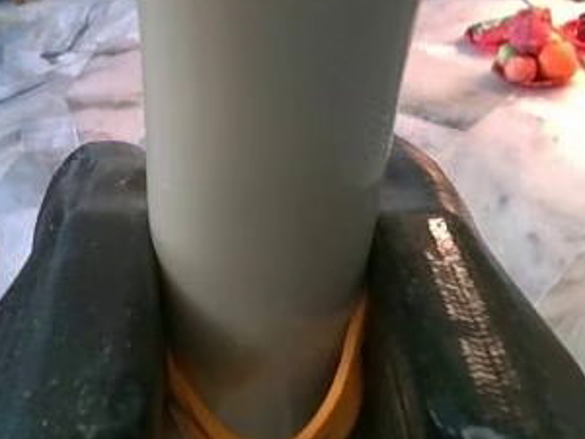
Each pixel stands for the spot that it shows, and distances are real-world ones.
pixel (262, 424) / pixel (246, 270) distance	1.7 cm.
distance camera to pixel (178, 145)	6.3 cm.
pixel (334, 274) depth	6.9 cm.
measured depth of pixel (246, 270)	6.7 cm.
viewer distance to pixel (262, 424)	7.6 cm.
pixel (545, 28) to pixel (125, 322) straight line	169.8 cm.
